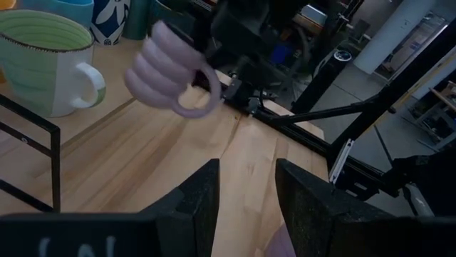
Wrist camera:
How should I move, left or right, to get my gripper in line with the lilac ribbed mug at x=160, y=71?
Left
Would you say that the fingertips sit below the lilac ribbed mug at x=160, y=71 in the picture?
Yes
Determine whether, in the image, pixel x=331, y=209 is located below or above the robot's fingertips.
Below
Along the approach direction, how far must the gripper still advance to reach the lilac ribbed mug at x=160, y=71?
Approximately 22.0 cm
